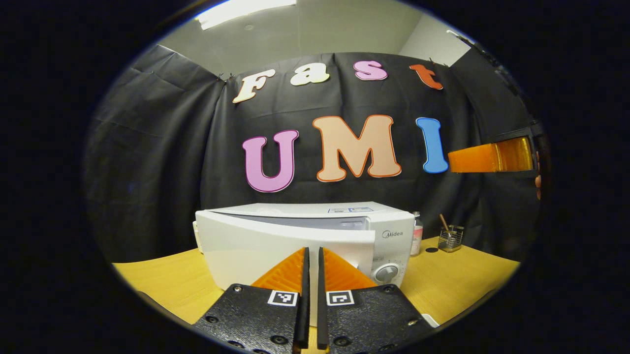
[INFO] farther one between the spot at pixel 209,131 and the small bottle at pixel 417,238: The spot at pixel 209,131
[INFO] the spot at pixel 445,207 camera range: 50.2 centimeters
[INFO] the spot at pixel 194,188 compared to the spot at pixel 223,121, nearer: The spot at pixel 194,188
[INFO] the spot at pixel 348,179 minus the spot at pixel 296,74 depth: -12.5 centimeters
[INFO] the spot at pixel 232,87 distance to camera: 83.1 centimeters
